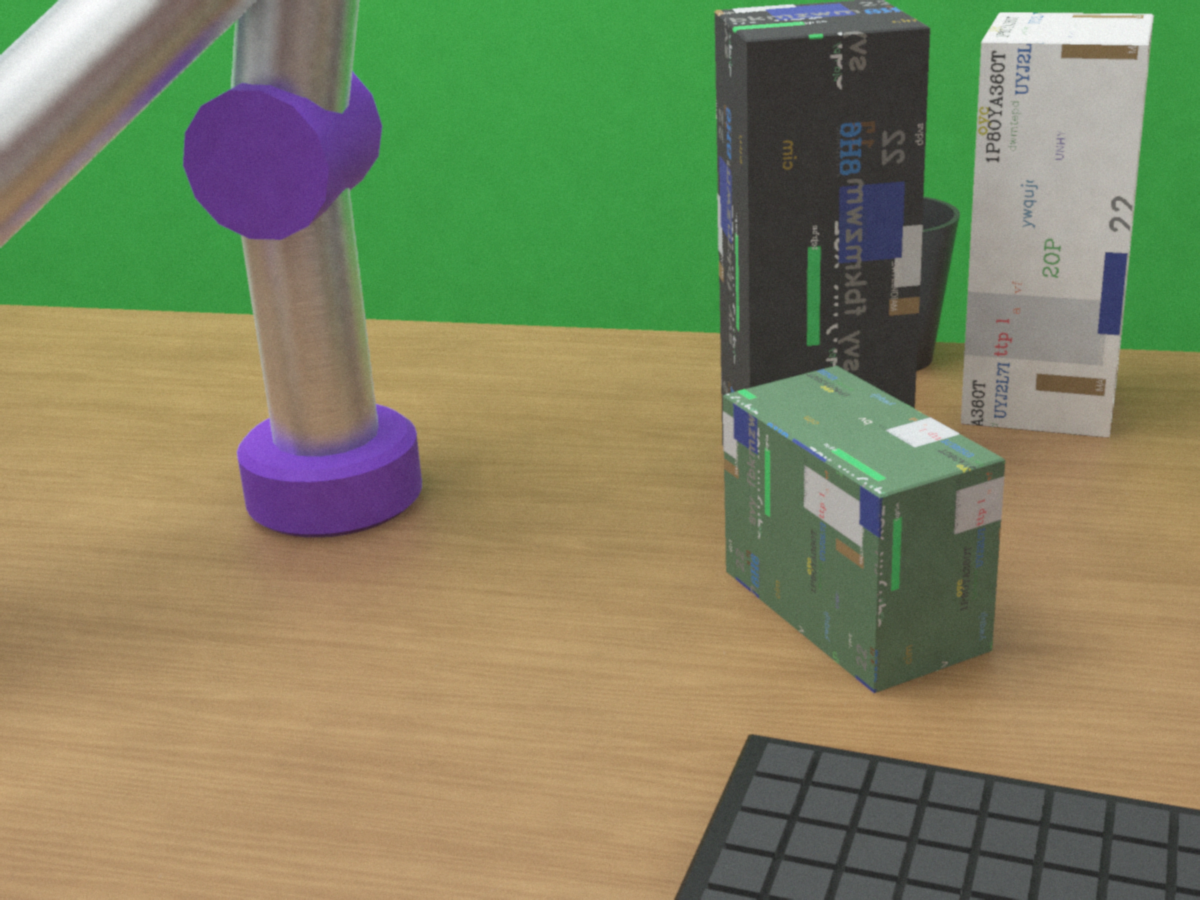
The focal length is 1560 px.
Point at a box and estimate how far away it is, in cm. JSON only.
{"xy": [820, 191], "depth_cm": 66.1}
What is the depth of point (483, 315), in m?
1.297
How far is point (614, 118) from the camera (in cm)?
119.7
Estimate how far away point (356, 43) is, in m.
1.220
